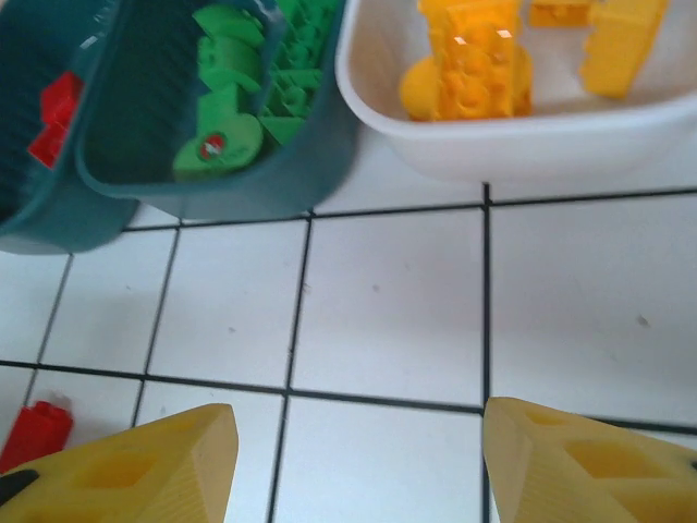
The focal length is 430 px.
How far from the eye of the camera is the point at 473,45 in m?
0.187

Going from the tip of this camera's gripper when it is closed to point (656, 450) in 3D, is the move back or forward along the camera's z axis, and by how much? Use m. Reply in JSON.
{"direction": "back", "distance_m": 0.027}

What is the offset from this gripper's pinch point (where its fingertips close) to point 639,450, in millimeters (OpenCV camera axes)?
(43, -6, -27)

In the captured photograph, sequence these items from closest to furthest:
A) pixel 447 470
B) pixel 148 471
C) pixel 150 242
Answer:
pixel 148 471
pixel 447 470
pixel 150 242

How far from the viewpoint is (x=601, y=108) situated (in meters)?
0.210

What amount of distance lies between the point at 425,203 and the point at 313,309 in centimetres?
8.4

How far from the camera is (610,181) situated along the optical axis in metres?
0.200

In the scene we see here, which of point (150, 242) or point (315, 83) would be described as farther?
point (150, 242)

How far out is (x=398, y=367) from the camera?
209mm

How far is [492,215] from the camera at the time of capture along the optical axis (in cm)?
21.6

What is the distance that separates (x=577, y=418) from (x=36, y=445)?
30.0cm

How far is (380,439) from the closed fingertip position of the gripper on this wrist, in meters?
0.118

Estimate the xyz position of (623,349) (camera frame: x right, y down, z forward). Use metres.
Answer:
(0.114, 0.035, 0.177)

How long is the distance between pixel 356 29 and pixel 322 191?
8.1 cm

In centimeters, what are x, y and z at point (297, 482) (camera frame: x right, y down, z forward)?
(-2.4, 10.5, 20.8)

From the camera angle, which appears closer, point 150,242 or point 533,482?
point 533,482

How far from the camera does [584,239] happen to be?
0.644 feet

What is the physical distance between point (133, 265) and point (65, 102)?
0.475 feet

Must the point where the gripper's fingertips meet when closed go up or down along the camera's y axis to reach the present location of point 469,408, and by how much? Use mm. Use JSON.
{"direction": "down", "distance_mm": 29}

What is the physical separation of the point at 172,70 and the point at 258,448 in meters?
0.265

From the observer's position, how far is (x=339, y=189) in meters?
0.254

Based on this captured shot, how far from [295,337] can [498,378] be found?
10.5 centimetres

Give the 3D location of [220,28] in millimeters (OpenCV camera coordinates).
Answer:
(-88, -163, 293)

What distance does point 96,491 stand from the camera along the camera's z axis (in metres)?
0.059

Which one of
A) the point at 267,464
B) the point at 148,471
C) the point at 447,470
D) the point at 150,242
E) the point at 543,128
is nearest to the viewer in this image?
the point at 148,471

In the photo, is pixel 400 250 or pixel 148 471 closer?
pixel 148 471

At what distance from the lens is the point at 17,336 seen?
0.316 metres
